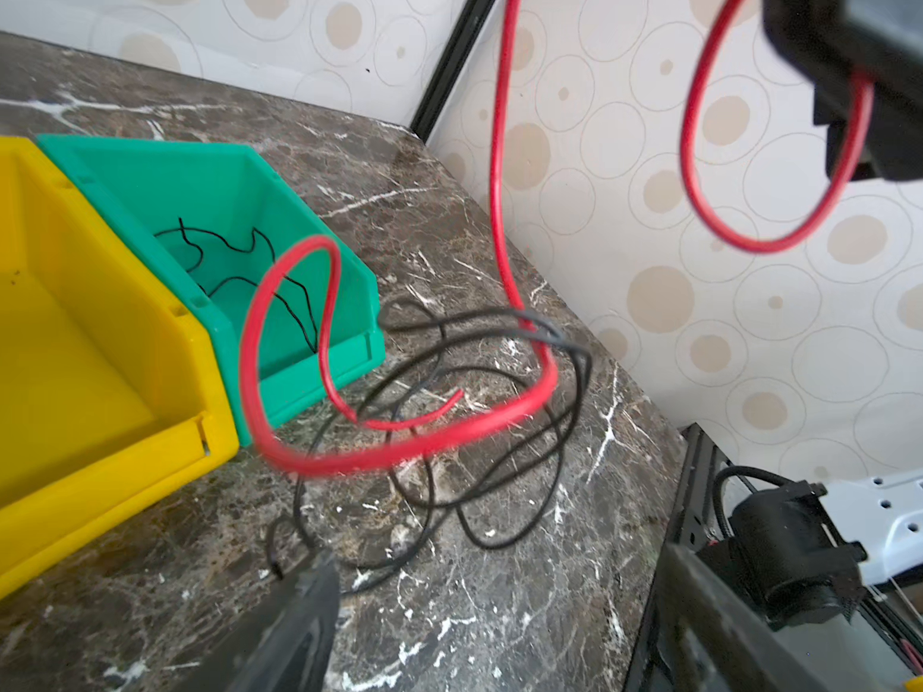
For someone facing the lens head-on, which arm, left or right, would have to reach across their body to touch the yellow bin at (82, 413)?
left
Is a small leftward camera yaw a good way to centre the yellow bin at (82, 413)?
yes
